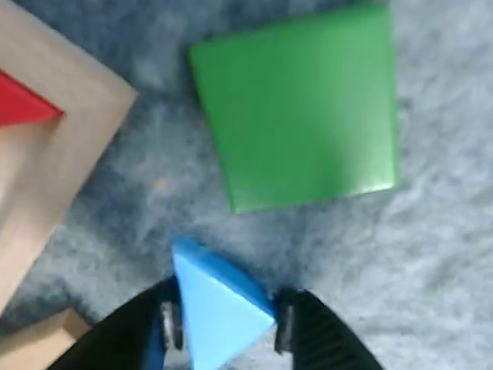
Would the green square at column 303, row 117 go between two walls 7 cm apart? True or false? true
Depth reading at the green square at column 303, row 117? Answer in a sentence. Measured from the camera, the green square at column 303, row 117 is 8.7 cm away.
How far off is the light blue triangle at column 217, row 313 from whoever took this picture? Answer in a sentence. The scene depth at the light blue triangle at column 217, row 313 is 11.0 cm.
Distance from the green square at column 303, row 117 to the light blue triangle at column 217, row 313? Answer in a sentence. Going straight from the light blue triangle at column 217, row 313 to the green square at column 303, row 117 covers 5.1 cm.
